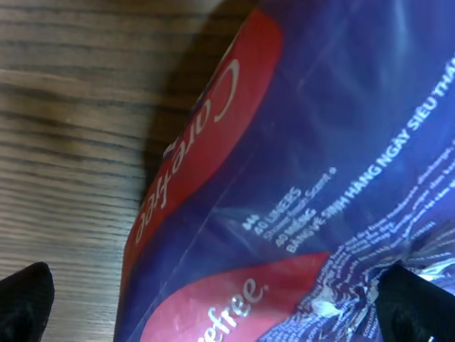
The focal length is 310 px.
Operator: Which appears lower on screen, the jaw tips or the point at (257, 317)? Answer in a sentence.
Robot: In the picture, the point at (257, 317) appears lower than the jaw tips.
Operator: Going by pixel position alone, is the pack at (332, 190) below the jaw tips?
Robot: No.
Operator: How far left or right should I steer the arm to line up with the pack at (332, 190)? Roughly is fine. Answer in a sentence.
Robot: I need to move sideways to line up with the pack at (332, 190), and the move is 1 inch right.
